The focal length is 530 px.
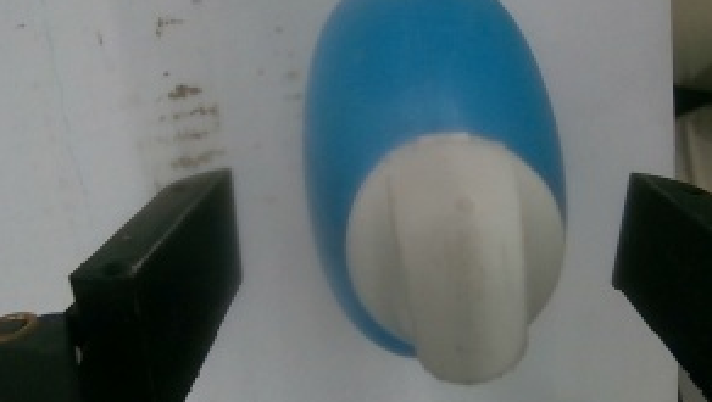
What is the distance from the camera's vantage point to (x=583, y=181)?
0.261 m

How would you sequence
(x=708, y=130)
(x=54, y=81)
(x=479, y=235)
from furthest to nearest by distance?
(x=708, y=130) → (x=54, y=81) → (x=479, y=235)

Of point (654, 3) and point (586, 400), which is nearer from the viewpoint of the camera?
point (654, 3)

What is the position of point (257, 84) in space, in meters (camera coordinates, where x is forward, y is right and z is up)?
(0.260, -0.048, 0.058)

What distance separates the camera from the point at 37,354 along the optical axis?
6.4 cm

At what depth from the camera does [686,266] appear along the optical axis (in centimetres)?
8.2

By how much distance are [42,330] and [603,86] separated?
25.4cm

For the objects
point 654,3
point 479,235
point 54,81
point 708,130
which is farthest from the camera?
point 708,130

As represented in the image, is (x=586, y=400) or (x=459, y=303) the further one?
(x=586, y=400)

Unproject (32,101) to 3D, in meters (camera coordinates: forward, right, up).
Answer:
(0.268, -0.161, 0.050)

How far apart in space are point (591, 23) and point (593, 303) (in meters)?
0.142

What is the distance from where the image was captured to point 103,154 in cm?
27.2

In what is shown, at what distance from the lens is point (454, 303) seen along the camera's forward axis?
7.0 cm

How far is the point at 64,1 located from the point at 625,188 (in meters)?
0.291

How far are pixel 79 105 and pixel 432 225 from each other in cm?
25.1

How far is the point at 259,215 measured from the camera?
0.274 metres

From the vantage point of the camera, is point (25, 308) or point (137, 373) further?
point (25, 308)

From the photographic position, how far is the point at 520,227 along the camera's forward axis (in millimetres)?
70

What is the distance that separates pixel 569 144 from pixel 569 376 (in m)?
0.126

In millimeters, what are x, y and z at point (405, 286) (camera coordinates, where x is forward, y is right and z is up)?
(74, 7, -12)

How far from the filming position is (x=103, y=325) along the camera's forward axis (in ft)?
0.233

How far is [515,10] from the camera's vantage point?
0.809 feet

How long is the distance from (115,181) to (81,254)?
45 millimetres
